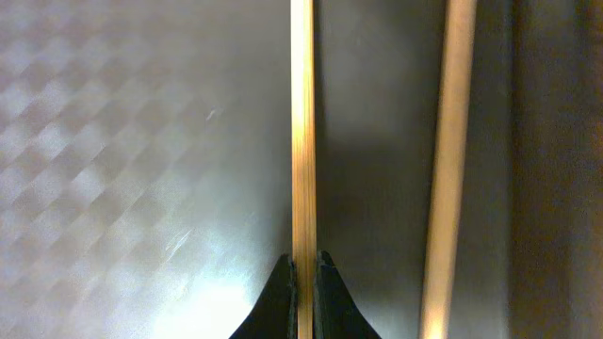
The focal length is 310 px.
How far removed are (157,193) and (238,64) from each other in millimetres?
55

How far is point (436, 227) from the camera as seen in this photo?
4.03 inches

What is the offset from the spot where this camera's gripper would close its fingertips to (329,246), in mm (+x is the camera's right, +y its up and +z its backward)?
(11, 7, -14)

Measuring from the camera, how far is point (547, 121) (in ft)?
0.328

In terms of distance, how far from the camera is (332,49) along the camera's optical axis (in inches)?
4.38

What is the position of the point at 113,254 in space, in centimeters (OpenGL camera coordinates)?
(-6.8, -3.2, -11.2)

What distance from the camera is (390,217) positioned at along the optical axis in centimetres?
10.7

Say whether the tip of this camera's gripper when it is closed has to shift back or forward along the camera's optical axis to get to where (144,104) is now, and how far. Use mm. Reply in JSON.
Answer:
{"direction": "forward", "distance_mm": 18}

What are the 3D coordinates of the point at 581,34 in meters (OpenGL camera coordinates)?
(0.092, 0.043, -0.098)

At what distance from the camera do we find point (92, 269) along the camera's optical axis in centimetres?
11.3

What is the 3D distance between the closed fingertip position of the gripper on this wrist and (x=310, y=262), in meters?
0.007

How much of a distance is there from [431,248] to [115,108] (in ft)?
0.408

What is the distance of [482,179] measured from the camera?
0.103 m

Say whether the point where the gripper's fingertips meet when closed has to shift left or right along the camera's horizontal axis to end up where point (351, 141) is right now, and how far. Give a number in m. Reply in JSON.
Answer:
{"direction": "right", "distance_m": 0.019}

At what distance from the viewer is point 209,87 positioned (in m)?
0.110

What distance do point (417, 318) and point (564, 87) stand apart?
0.091m

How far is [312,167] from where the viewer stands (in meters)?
0.106

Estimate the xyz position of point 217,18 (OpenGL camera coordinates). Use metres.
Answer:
(-0.030, 0.054, -0.111)

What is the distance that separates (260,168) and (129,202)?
0.051 m

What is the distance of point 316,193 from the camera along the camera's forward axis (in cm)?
10.8

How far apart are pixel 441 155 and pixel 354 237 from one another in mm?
41

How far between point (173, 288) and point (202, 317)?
0.014 metres
